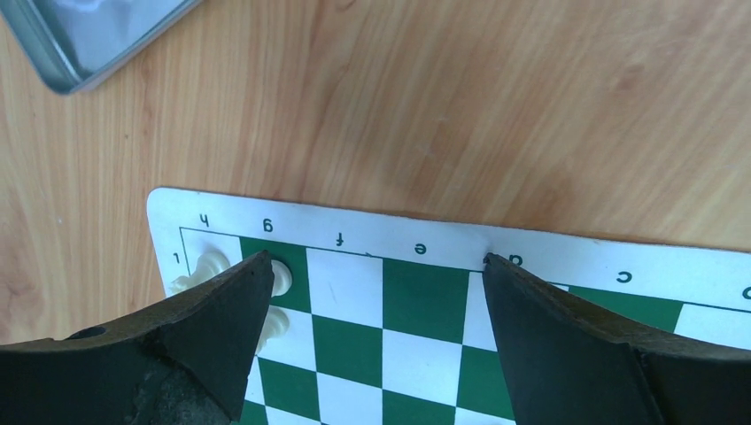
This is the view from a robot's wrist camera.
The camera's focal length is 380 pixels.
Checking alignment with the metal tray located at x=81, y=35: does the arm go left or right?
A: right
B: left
B
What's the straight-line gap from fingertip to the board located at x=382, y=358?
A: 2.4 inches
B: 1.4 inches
A
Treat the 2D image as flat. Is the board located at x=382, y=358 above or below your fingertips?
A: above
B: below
B
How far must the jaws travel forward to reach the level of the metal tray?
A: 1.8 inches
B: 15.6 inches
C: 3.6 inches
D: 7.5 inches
C
